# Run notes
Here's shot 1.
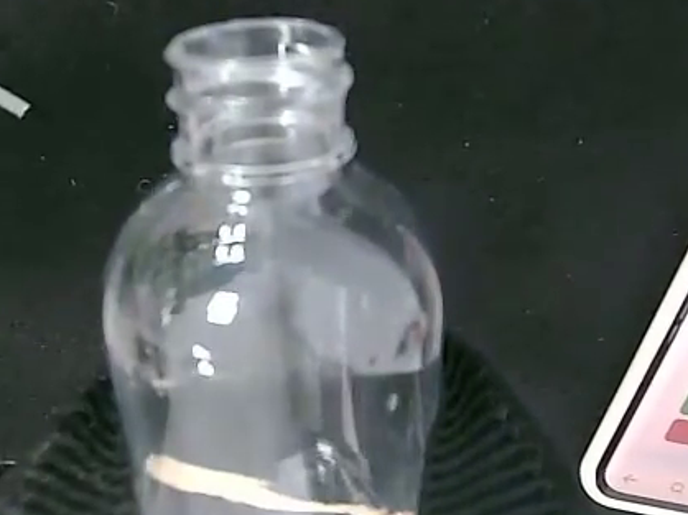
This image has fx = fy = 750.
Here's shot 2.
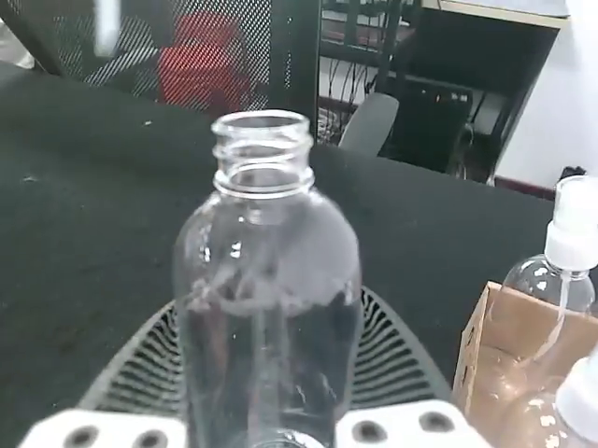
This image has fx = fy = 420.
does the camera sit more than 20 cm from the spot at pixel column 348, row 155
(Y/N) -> Y
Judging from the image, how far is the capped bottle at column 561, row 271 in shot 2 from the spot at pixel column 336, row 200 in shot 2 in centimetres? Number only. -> 19
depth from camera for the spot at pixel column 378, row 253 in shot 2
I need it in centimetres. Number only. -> 33
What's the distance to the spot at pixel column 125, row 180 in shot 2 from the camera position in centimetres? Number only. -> 38
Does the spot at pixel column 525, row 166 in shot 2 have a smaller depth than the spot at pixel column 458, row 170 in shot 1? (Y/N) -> N
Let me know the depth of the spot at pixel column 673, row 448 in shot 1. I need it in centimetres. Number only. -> 20
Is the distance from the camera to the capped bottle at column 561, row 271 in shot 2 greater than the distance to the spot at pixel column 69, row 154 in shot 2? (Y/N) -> N
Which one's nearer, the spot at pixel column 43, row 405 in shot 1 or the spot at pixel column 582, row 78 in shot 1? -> spot at pixel column 582, row 78 in shot 1
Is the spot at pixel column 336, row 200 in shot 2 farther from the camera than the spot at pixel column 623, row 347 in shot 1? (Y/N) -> Y
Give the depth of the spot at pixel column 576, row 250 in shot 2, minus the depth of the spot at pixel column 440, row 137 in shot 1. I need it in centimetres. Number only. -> 4
